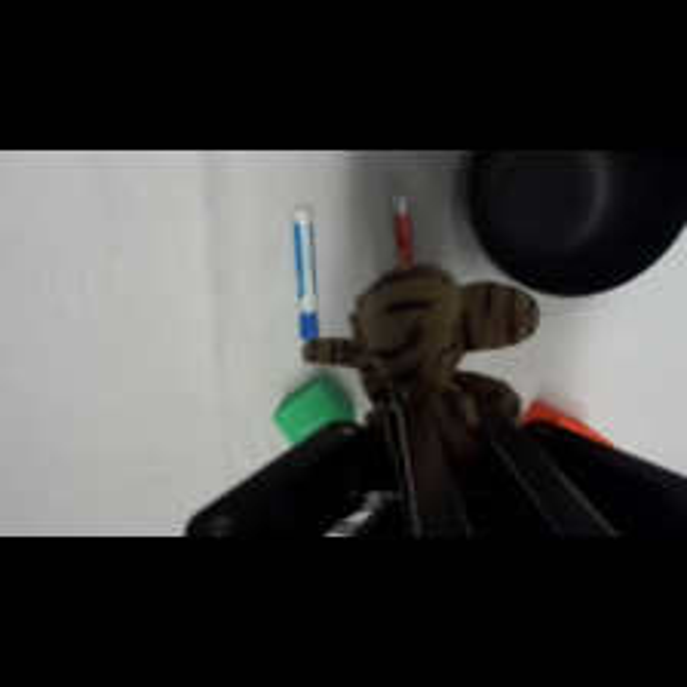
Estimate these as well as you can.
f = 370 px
<question>Is distance camera to the blue pen at (305, 274) smaller than 200 mm?</question>
<answer>no</answer>
<question>Along the viewing direction, how far away is pixel (191, 295)?</question>
<answer>371 mm.</answer>
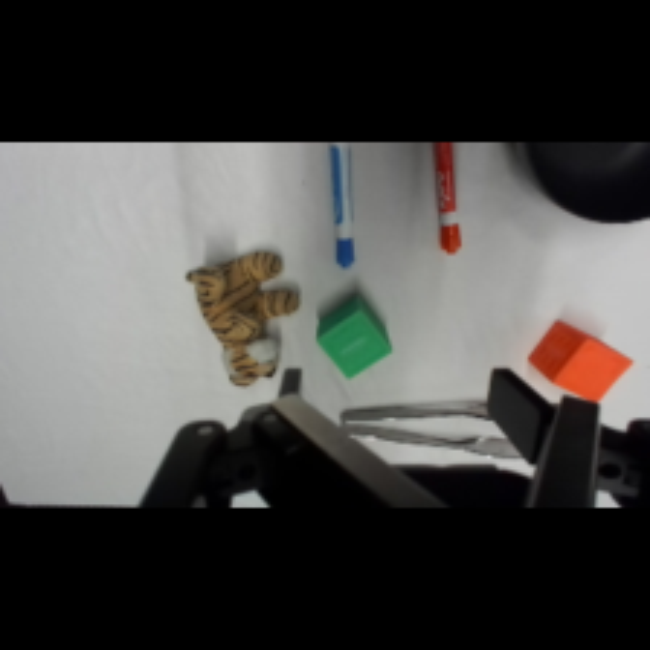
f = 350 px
<question>Is distance camera to the tiger at (242, 309) smaller than 800 mm?</question>
<answer>yes</answer>
<question>Along the viewing direction, how far away is the green cube at (352, 335)?</question>
<answer>339 mm.</answer>
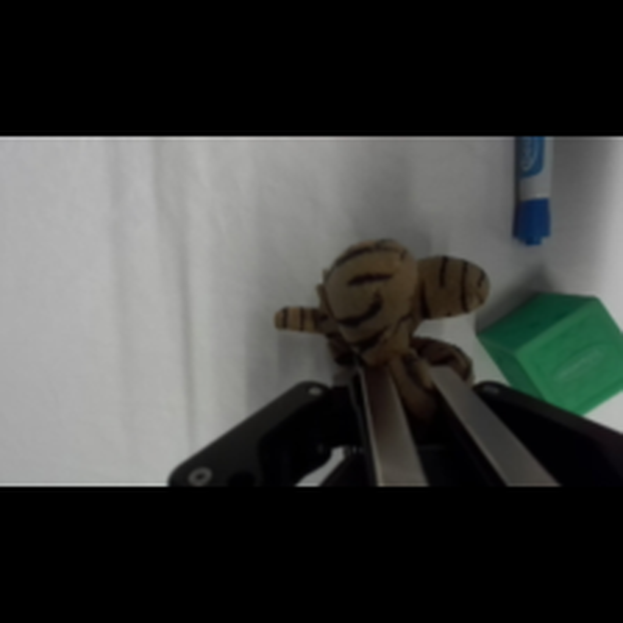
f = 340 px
<question>Is distance camera to the blue marker at (529, 187) smaller than 100 mm?</question>
<answer>no</answer>
<question>Along the viewing direction, how far away is pixel (602, 298)?</question>
<answer>232 mm.</answer>
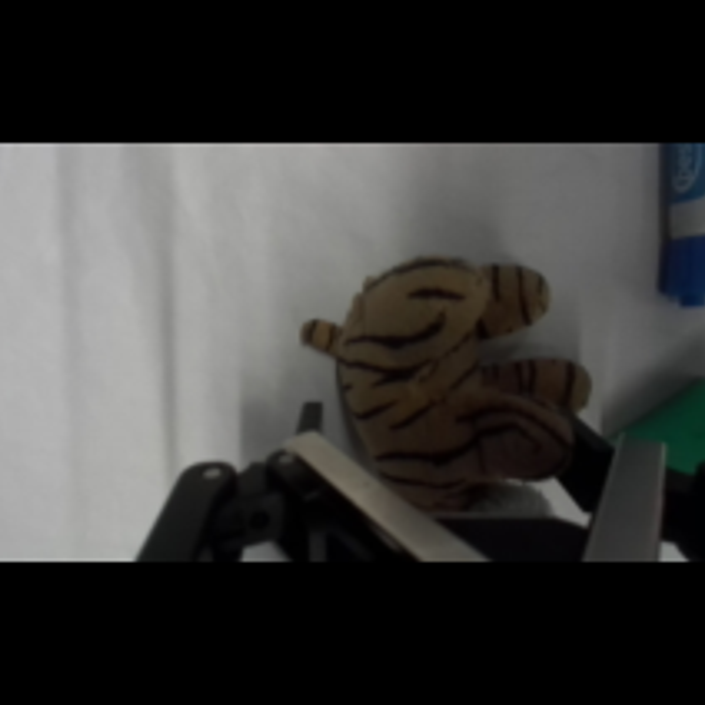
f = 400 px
<question>Is distance camera to the tiger at (433, 370) smaller than 300 mm?</question>
<answer>yes</answer>
<question>Along the viewing direction, how far away is pixel (134, 500)?</question>
<answer>195 mm.</answer>
